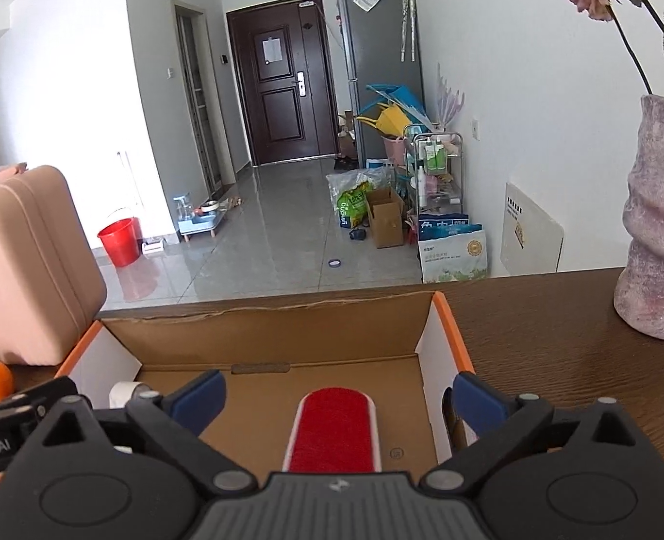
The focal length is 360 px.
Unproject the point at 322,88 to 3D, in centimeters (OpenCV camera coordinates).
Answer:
(-12.5, -223.3, 404.7)

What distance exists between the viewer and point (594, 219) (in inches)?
26.92

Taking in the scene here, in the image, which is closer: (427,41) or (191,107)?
(427,41)

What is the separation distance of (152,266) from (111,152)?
3.163 ft

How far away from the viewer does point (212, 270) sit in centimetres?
224.6

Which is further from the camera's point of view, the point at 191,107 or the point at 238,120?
the point at 238,120

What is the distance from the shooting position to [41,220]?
31.6 cm

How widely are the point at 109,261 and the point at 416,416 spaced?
3103 millimetres

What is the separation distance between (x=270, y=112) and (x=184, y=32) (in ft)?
5.333

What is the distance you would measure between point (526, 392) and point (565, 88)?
83.8cm

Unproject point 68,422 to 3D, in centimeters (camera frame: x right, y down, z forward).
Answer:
(-6.6, 3.6, 6.6)

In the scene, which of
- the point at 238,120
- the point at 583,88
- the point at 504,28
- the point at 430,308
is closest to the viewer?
the point at 430,308

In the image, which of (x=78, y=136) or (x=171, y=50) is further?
(x=171, y=50)

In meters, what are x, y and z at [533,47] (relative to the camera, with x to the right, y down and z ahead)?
(0.581, -0.663, 0.788)

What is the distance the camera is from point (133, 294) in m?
2.139

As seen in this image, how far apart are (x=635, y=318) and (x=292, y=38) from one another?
4.554m

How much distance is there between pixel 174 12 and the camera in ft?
8.056

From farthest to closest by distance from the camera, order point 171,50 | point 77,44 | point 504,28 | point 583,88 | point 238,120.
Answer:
point 238,120 > point 171,50 > point 77,44 > point 504,28 > point 583,88

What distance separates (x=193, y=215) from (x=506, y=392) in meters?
2.773

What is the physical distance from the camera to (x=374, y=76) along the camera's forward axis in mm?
2457

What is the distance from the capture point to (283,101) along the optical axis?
4147 mm

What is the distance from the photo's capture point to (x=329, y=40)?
12.254ft

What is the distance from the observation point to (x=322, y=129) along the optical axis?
14.145ft
